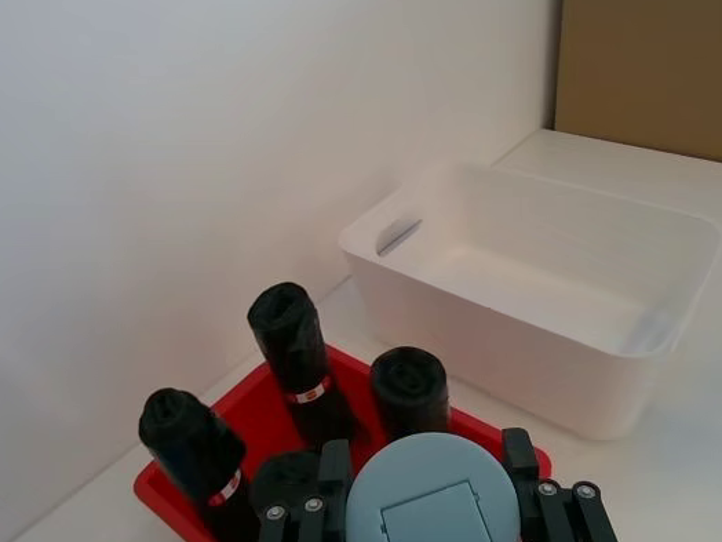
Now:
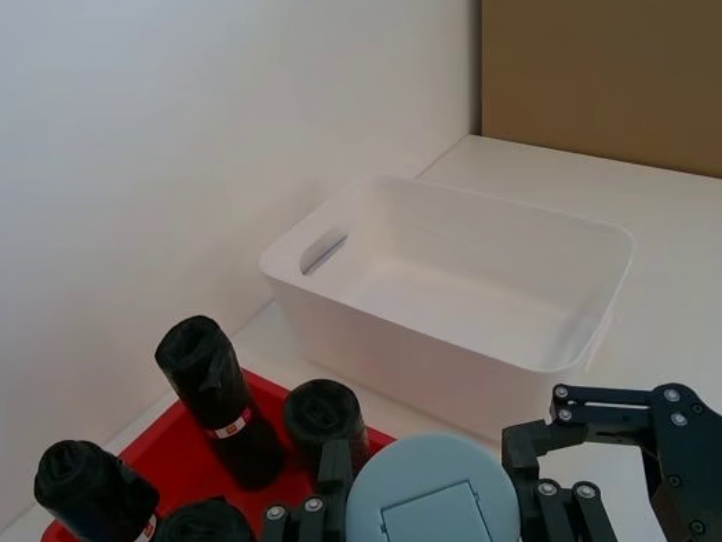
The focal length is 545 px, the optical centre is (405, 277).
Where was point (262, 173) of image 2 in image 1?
[342, 154]
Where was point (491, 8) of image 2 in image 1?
[572, 0]
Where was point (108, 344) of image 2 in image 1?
[194, 310]
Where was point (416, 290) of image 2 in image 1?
[487, 277]
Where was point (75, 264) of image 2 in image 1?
[170, 231]
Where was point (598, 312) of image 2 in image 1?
[677, 307]
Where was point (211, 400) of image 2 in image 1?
[294, 365]
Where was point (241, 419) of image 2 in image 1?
[321, 386]
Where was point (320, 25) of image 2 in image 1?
[405, 11]
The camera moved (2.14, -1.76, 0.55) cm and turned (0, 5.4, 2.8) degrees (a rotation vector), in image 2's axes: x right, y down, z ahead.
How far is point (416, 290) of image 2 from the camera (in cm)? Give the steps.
In image 1: (487, 277)
Lens distortion: small
Corrected for the turn = (487, 277) rotated by (0, -5.4, -2.8) degrees = (435, 274)
Disparity in x = 435 - 416 = 19 px
Pixels from centre = 435 - 405 = 30 px
Depth = (focal length * move right - pixels from centre * move ahead) / disparity = (545 * 2.14 - 30 * 0.55) / 19 = (1166.3 - 16.5) / 19 = 1149.8 / 19 = 60.5 cm
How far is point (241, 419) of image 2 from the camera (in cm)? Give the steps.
In image 1: (321, 386)
Lens distortion: small
Corrected for the turn = (321, 386) rotated by (0, -5.4, -2.8) degrees = (273, 393)
Disparity in x = 273 - 241 = 32 px
Pixels from centre = 273 - 405 = -132 px
Depth = (focal length * move right - pixels from centre * move ahead) / disparity = (545 * 2.14 - (-132) * 0.55) / 32 = (1166.3 - (-72.6)) / 32 = 1238.9 / 32 = 38.7 cm
